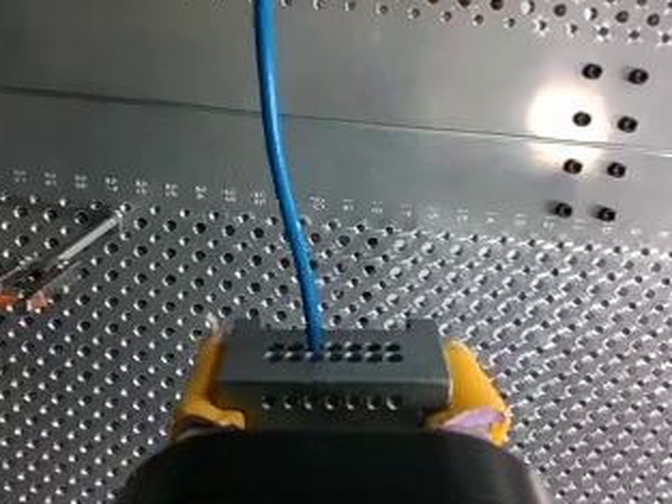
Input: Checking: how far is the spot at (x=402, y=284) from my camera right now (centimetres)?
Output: 46.0 cm
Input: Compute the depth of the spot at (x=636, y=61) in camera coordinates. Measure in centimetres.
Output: 42.1 cm
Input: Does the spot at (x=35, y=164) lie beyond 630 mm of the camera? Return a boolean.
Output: false
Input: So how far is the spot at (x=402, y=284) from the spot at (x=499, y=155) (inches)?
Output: 4.3 in
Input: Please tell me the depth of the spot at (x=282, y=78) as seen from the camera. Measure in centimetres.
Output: 41.8 cm
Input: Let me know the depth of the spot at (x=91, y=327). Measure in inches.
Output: 18.2 in
